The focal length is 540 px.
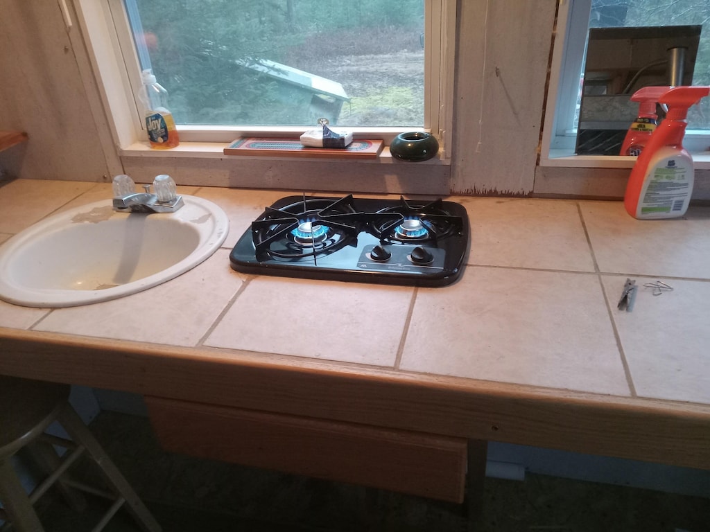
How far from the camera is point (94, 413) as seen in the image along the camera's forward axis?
187 centimetres

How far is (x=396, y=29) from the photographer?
1194 millimetres

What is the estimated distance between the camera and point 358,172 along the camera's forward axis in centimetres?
125

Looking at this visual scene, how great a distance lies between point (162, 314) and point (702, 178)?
1084 mm

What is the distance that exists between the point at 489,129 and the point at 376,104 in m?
0.30

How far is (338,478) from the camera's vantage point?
885mm

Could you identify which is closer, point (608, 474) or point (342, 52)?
point (342, 52)

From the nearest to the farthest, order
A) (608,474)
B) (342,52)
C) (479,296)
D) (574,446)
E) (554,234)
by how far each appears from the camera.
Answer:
(574,446), (479,296), (554,234), (342,52), (608,474)

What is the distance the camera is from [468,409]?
28.5 inches

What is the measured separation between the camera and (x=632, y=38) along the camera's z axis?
1.09 meters

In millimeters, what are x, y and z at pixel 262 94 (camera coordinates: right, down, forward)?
(-231, -428, 1338)

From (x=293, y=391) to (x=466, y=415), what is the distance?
0.25m

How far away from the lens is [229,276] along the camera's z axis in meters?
0.98

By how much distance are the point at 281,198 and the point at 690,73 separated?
905 mm

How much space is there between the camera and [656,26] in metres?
1.07

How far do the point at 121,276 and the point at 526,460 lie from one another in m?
1.23

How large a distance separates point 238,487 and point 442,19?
138 centimetres

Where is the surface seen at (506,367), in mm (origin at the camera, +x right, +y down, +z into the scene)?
(208, 139, 734)

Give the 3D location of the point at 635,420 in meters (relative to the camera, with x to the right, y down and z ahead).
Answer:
(0.35, 0.19, 0.67)

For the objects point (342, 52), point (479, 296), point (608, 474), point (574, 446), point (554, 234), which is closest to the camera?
point (574, 446)

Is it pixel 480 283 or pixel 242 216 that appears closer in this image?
pixel 480 283

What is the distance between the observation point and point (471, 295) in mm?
884
